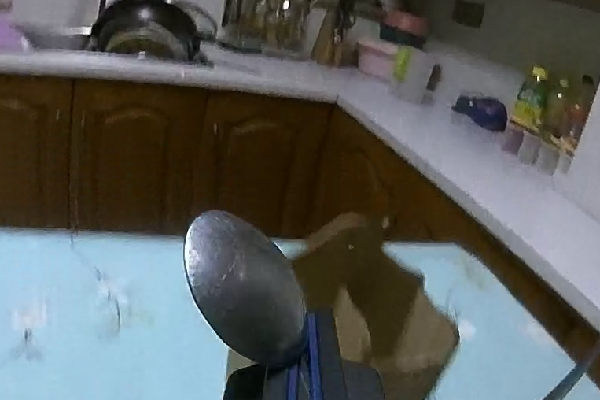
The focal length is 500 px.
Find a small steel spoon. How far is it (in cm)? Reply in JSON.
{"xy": [245, 289], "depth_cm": 9.7}
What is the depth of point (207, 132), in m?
1.19
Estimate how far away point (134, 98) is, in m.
1.11
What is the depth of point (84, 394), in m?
0.38
